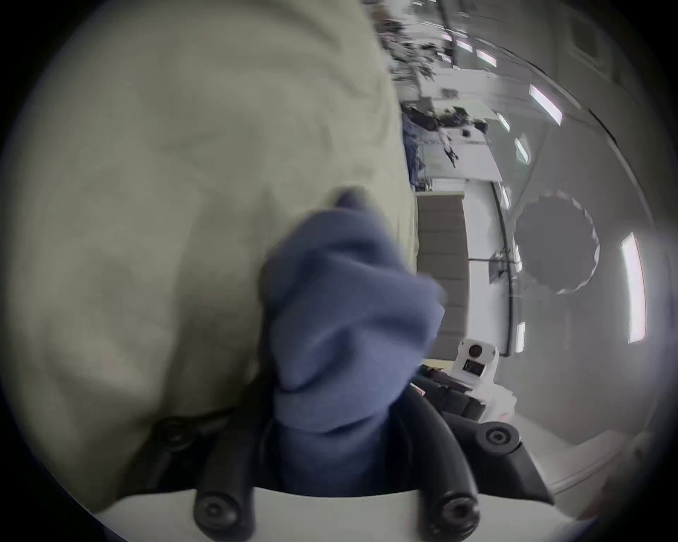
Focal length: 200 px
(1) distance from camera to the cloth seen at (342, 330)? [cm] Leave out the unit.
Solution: 6.2
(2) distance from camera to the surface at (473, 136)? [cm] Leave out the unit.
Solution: 256.9
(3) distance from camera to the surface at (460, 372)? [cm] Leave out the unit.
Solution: 17.8
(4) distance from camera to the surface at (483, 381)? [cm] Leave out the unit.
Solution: 15.6
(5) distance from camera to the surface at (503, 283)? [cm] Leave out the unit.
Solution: 573.5
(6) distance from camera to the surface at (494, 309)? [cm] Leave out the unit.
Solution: 566.5
